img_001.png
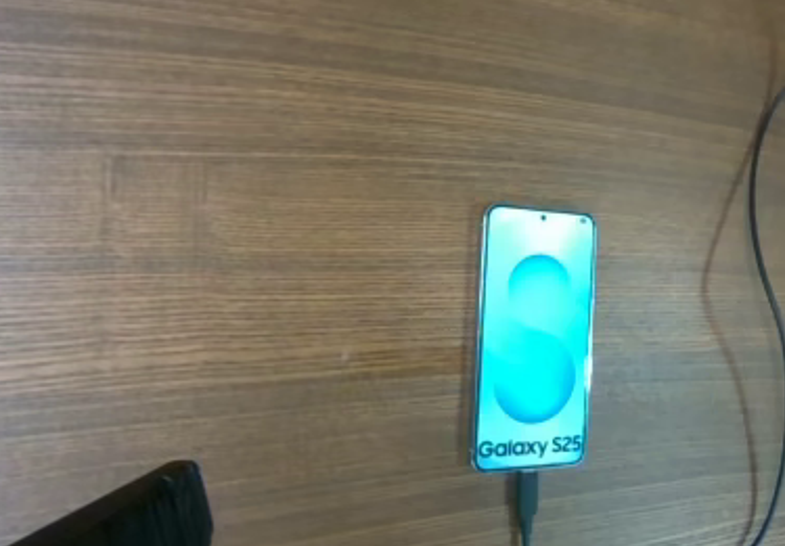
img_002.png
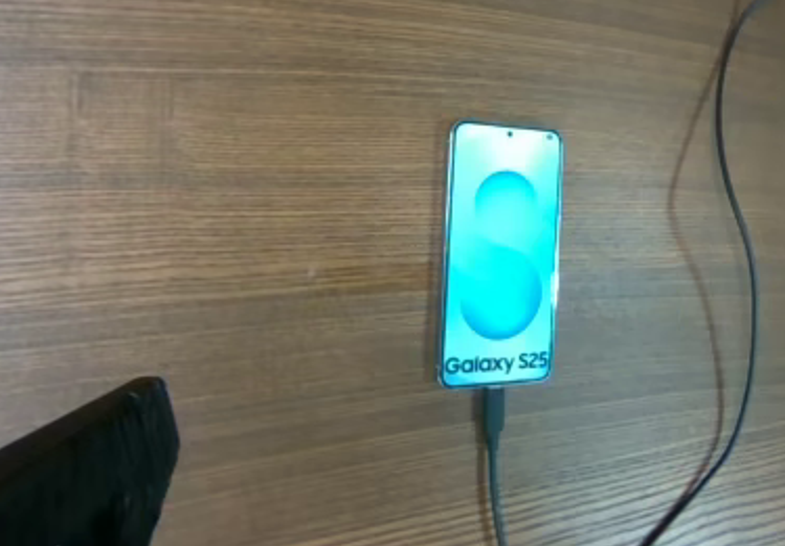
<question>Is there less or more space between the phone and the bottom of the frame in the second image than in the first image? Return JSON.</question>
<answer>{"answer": "more"}</answer>
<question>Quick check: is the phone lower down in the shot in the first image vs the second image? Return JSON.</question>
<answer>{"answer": "yes"}</answer>
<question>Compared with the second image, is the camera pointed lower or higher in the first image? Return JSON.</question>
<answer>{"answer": "higher"}</answer>
